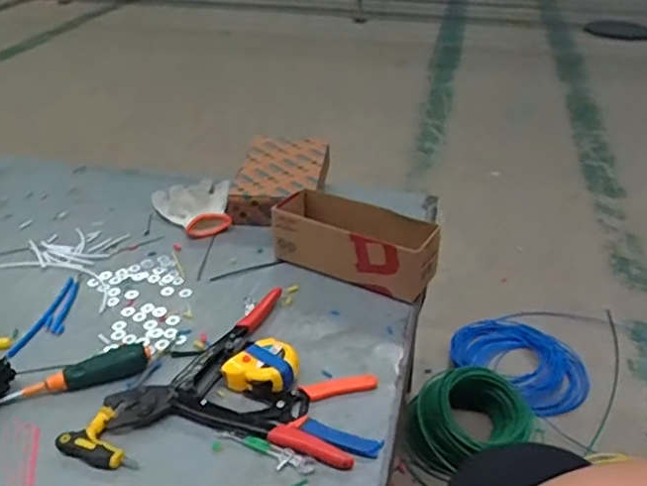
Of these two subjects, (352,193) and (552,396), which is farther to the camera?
(552,396)

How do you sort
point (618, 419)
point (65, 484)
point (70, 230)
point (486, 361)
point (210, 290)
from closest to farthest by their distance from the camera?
point (65, 484)
point (210, 290)
point (70, 230)
point (618, 419)
point (486, 361)

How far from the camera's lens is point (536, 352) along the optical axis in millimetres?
1417

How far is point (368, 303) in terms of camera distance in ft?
2.836

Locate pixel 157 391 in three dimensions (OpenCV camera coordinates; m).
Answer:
(-0.182, 0.162, 0.699)

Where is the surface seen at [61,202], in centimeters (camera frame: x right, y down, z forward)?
(-44.9, -6.9, 110.6)

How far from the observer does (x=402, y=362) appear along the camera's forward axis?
751 mm

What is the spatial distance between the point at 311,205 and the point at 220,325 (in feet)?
0.826

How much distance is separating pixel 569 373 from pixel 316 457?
937mm

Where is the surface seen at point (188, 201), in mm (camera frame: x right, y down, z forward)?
(-224, -69, 1061)

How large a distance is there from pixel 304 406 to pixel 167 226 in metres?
0.457

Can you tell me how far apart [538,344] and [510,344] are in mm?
66

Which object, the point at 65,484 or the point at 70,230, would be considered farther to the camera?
the point at 70,230

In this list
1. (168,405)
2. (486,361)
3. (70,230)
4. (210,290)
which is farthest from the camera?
(486,361)

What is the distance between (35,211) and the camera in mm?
1082

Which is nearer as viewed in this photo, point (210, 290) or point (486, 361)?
point (210, 290)

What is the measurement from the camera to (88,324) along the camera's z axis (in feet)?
2.719

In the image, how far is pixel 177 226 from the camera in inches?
40.08

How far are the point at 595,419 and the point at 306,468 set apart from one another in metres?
0.841

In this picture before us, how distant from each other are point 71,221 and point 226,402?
1.673 feet

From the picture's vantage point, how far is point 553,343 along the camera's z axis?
56.79 inches

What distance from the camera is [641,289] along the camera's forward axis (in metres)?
1.685

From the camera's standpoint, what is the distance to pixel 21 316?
837 mm
